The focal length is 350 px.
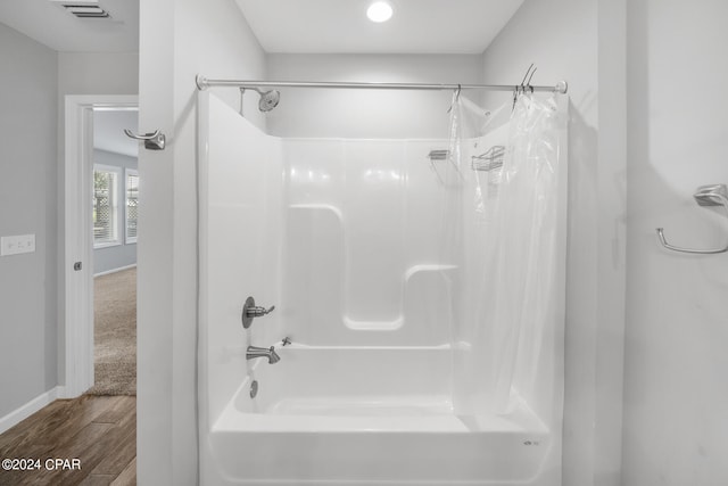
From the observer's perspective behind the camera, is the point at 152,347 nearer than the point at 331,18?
Yes

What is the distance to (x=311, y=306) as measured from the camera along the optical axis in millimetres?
2178

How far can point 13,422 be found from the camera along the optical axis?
84.4 inches

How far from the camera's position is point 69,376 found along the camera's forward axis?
2.45 metres

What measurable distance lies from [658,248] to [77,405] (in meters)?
3.35

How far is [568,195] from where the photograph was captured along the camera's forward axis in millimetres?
1286

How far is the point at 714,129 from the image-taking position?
0.92 metres

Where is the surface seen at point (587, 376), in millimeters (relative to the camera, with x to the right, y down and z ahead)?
(782, 466, 1211)

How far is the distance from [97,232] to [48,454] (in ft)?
20.4

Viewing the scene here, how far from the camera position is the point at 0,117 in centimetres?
204

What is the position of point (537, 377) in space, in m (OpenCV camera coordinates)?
(0.66, 0.51, 1.33)

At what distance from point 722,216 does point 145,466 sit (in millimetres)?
1917

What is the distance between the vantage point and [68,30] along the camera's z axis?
209 cm

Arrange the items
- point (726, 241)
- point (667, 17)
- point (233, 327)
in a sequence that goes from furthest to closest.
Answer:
point (233, 327) → point (667, 17) → point (726, 241)

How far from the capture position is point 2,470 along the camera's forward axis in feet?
5.85

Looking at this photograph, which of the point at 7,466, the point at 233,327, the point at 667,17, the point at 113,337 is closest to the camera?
the point at 667,17

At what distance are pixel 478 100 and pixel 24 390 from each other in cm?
355

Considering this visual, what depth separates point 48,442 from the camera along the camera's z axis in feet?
6.62

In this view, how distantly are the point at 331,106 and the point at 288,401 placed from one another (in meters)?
1.90

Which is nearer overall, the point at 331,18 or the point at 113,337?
the point at 331,18

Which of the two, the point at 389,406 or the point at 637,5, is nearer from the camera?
the point at 637,5

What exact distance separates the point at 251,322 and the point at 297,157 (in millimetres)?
1035

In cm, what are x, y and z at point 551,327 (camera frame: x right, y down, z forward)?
(70, 31, 129)
